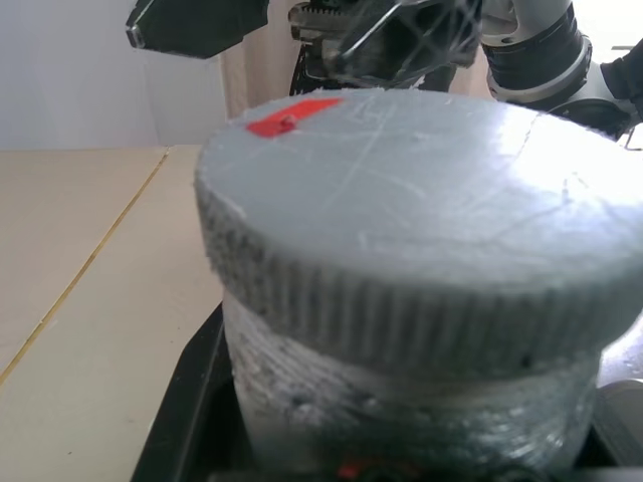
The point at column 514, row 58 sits 0.254 metres from the camera.
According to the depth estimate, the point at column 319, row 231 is 0.049 metres from the camera.
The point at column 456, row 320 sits 0.045 metres from the camera.
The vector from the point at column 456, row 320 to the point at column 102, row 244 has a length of 0.412 metres.
